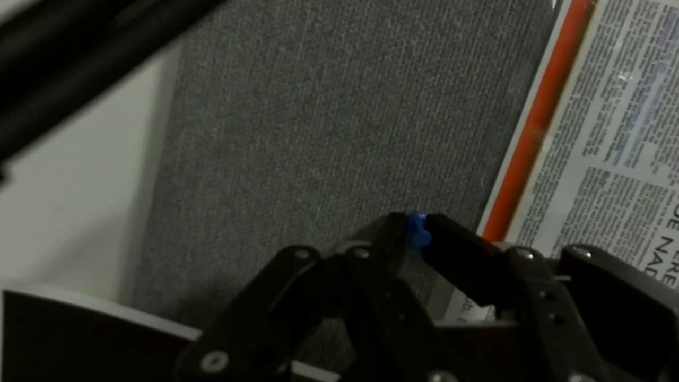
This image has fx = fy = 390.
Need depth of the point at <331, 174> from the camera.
17 cm
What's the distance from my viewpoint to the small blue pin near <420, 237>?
15 cm
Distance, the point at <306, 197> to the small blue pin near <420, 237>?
5 cm
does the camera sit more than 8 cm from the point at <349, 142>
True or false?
True
